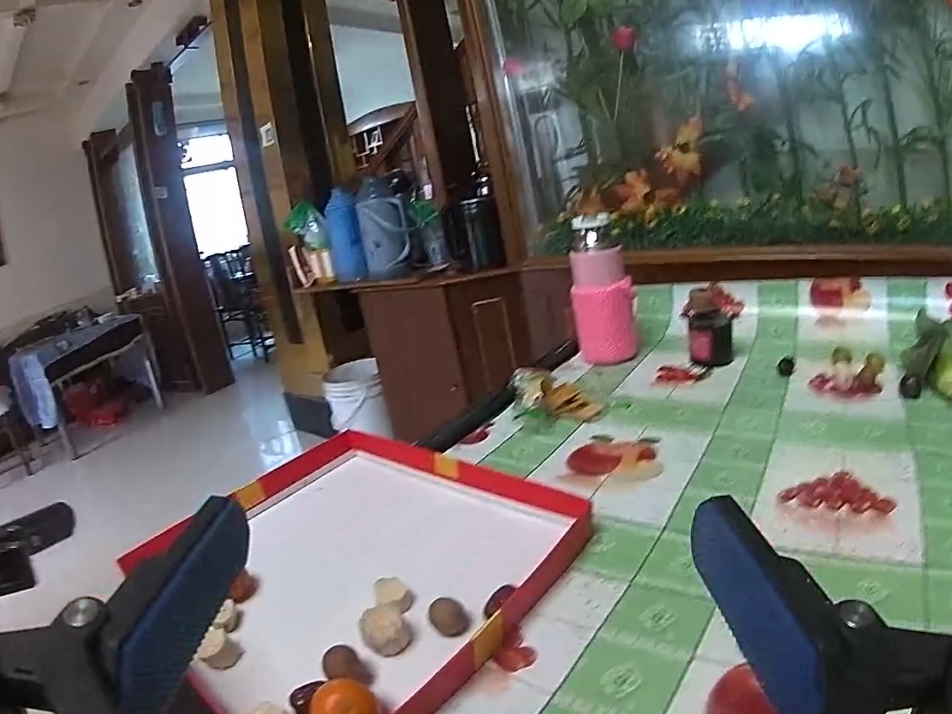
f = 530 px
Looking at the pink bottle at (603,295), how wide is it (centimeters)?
7.8 cm
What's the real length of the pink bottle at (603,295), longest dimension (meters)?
0.187 m
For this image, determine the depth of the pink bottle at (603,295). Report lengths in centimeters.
62.2 cm
